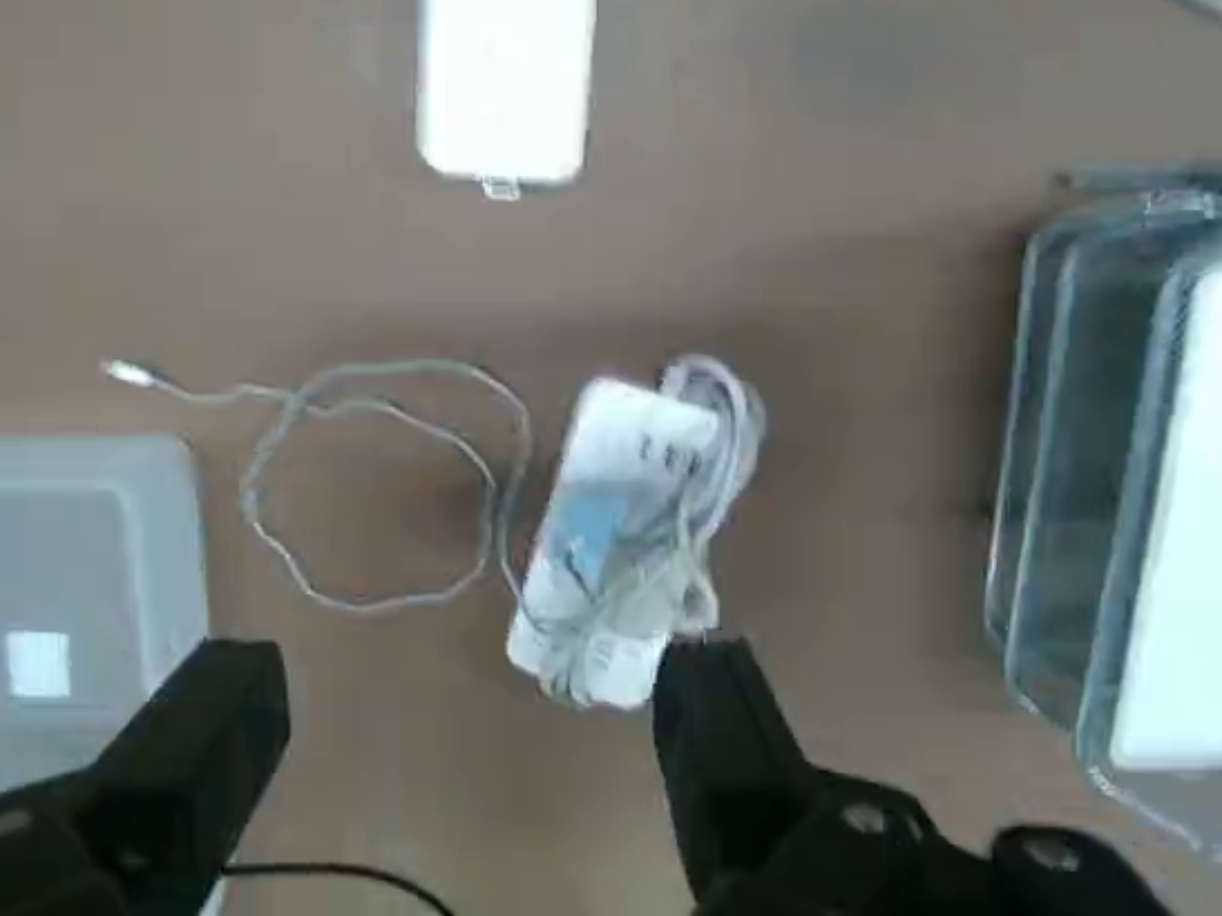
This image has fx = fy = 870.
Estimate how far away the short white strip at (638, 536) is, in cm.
51.0
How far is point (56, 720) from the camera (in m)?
0.546
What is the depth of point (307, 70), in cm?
44.9
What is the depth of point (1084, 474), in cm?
38.4
